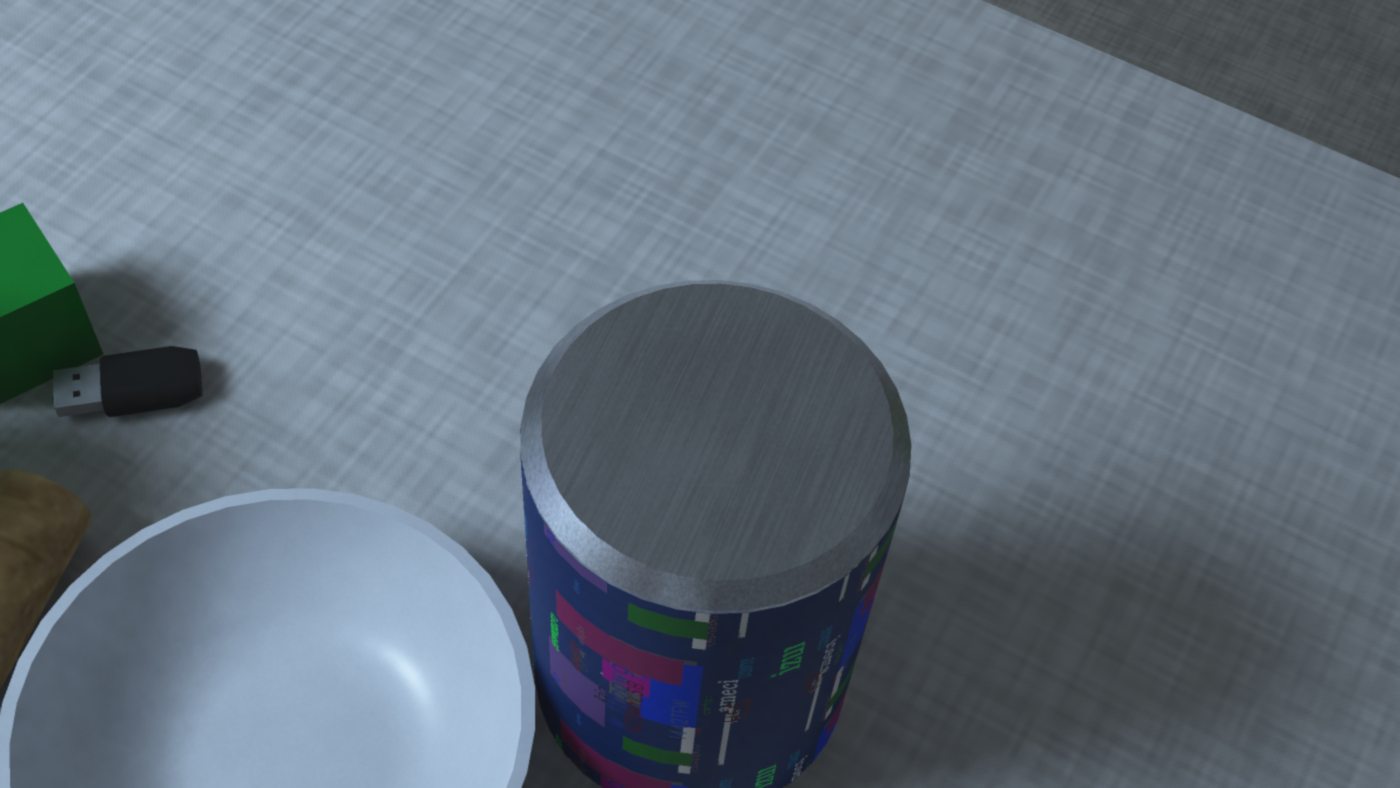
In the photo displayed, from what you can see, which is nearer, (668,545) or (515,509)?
(668,545)

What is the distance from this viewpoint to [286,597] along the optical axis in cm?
40.8

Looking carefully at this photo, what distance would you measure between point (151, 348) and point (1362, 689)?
12.62 inches

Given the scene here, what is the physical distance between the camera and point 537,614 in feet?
1.173

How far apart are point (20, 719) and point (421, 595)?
0.090 meters

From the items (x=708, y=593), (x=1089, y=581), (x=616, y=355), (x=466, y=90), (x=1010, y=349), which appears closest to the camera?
(x=708, y=593)

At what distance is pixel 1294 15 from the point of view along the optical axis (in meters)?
1.666

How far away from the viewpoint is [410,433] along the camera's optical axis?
0.447 metres

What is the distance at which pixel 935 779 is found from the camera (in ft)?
1.318

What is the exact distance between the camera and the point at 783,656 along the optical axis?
1.072ft

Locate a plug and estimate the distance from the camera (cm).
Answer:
[130, 383], 44.0 cm

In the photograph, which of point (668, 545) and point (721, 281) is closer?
point (668, 545)

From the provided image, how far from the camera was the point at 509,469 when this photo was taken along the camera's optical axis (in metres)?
0.443

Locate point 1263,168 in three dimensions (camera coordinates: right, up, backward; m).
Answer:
(0.168, 0.067, -0.515)

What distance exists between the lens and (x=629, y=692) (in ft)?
1.120

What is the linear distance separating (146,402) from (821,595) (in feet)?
0.692

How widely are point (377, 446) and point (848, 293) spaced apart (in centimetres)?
13.6

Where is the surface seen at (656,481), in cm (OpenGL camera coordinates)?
(-0.8, -1.6, -31.5)
